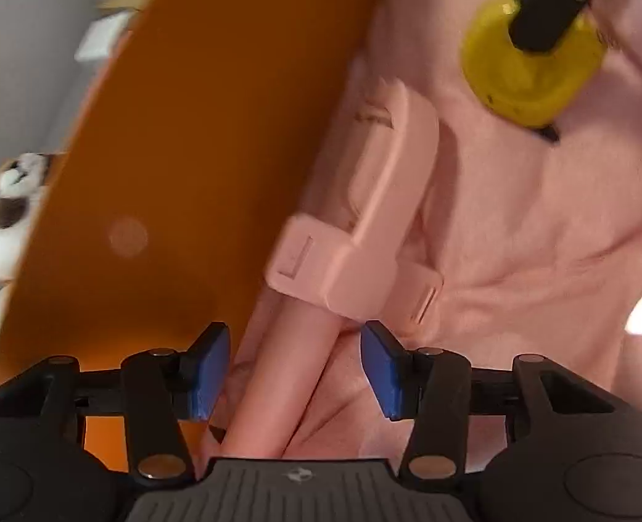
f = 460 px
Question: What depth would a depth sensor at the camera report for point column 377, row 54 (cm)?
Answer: About 19.1 cm

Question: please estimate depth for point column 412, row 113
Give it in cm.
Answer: About 16.1 cm

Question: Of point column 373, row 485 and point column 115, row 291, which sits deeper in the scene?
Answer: Point column 115, row 291

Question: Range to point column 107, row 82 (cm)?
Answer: About 9.9 cm

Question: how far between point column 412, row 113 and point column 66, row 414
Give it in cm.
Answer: About 14.4 cm

